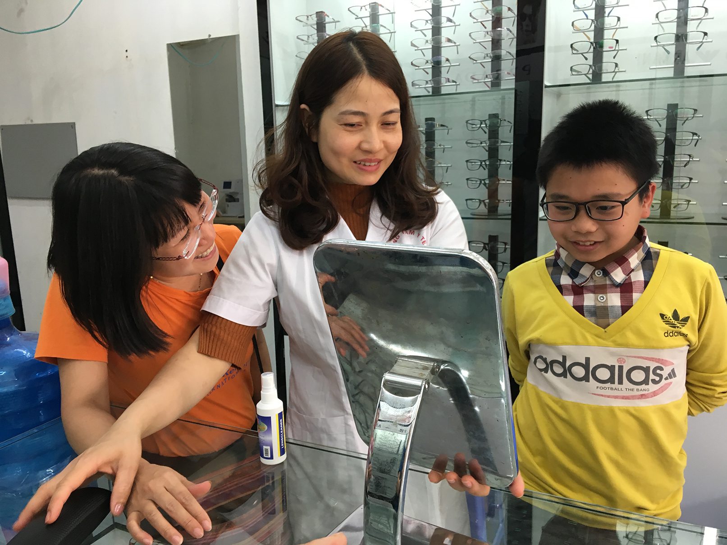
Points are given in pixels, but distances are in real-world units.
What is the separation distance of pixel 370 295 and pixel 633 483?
0.91m

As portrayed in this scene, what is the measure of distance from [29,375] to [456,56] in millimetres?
1847

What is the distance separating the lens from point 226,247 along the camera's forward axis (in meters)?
1.31

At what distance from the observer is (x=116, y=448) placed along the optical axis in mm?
829

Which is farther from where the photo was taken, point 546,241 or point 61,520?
point 546,241

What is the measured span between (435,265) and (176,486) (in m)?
0.59

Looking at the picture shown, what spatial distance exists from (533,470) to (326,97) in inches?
36.3

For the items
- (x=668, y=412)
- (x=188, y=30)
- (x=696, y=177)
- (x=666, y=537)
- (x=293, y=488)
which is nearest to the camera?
(x=666, y=537)

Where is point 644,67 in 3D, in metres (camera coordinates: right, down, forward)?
(1.01, -0.74, 1.92)

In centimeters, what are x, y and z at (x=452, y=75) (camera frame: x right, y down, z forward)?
(37, -81, 220)

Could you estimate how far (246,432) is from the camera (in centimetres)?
102

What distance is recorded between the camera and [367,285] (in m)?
0.55

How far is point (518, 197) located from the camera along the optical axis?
74.8 inches

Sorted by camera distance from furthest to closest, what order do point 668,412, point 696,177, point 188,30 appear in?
point 188,30, point 696,177, point 668,412

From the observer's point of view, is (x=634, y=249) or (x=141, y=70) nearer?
(x=634, y=249)

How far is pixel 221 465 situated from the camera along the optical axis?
93 centimetres

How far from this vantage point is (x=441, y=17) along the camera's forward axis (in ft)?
6.93

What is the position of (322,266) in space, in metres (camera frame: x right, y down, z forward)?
(-0.04, -0.01, 0.58)

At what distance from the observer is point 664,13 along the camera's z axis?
6.09ft

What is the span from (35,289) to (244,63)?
1977 mm

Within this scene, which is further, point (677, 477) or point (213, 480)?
point (677, 477)

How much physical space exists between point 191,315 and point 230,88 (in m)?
1.41

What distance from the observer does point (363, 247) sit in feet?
1.74
